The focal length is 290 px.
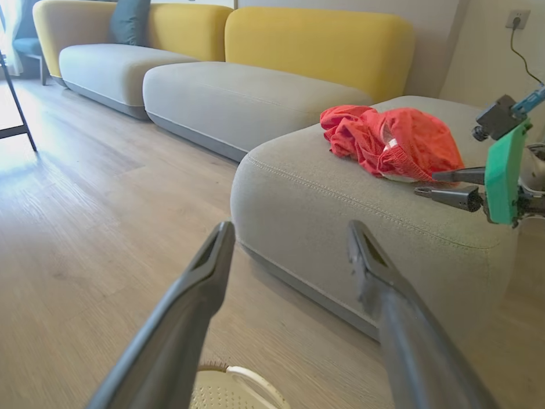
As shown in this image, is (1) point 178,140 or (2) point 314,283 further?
(1) point 178,140

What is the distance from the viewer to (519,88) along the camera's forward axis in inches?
50.80

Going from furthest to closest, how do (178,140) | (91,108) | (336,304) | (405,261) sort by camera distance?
(91,108) → (178,140) → (336,304) → (405,261)

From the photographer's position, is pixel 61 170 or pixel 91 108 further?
pixel 91 108

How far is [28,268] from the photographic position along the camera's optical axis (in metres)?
0.799

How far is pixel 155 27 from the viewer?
83.04 inches

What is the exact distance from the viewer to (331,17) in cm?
130.0

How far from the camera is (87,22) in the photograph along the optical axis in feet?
7.148

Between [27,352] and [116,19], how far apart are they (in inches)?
96.58

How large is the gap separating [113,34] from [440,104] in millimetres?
2454

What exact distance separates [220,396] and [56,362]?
0.379 m

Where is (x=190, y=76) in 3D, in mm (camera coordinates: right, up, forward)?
(-381, 594, 1336)

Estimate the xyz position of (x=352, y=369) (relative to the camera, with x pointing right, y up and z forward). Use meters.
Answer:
(0.163, -0.341, 0.580)

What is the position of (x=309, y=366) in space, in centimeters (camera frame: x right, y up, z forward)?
(7.5, -33.3, 58.8)

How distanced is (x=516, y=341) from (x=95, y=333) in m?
0.953

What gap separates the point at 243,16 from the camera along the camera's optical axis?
64.61 inches

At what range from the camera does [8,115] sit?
69.21 inches

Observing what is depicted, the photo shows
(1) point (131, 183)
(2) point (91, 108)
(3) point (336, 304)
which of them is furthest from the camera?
(2) point (91, 108)

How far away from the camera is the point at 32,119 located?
172.3 centimetres

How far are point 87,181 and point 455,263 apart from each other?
127.7 cm

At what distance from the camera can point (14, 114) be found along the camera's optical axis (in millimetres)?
1782

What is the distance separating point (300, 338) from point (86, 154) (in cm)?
129.3

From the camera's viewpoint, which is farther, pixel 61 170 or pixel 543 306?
pixel 61 170
